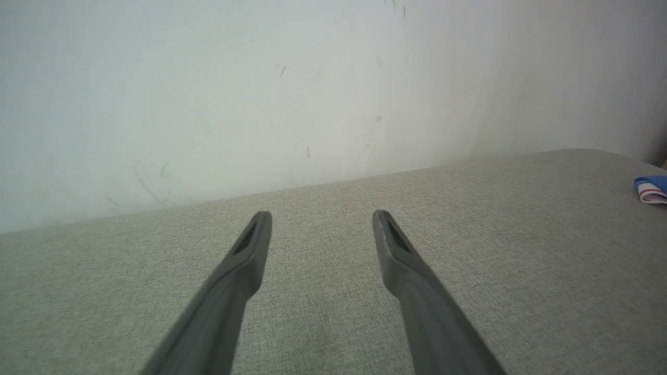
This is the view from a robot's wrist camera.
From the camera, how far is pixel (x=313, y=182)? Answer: Roughly 47 cm.
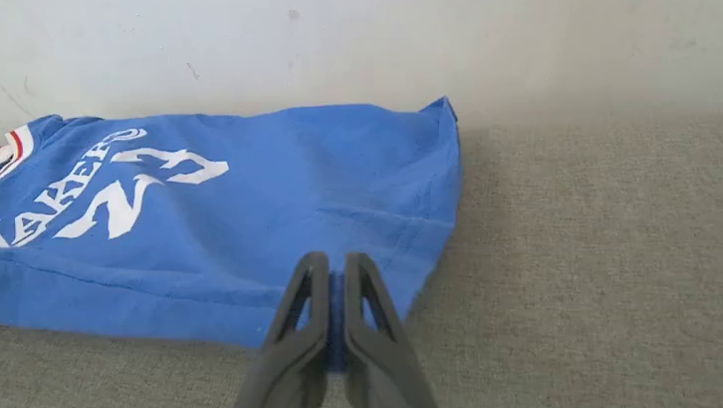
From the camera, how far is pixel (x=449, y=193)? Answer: Roughly 28 cm.
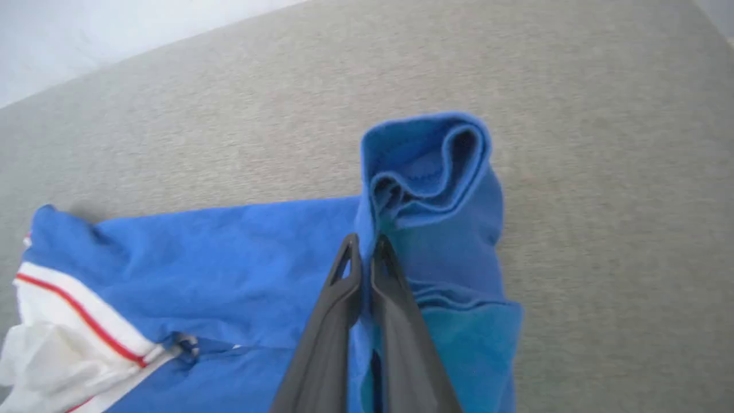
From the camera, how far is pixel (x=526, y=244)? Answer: Roughly 16 cm.
